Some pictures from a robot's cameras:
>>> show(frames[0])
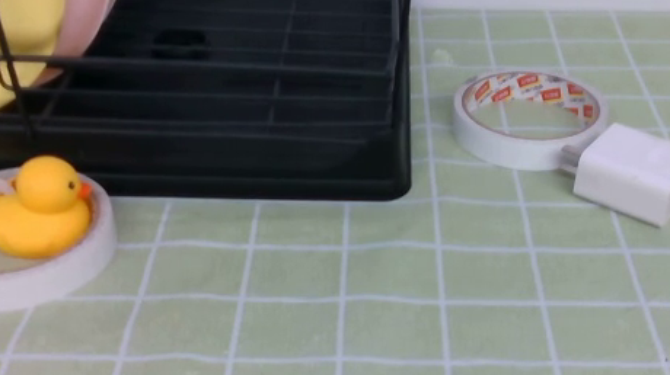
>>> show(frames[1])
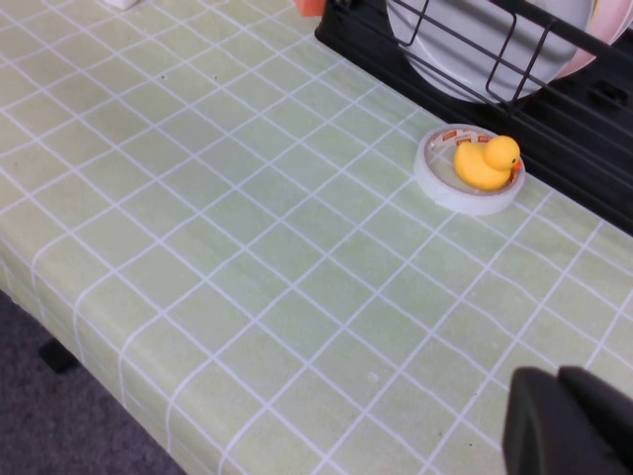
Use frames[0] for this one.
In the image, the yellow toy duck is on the left.
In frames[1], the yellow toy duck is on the right.
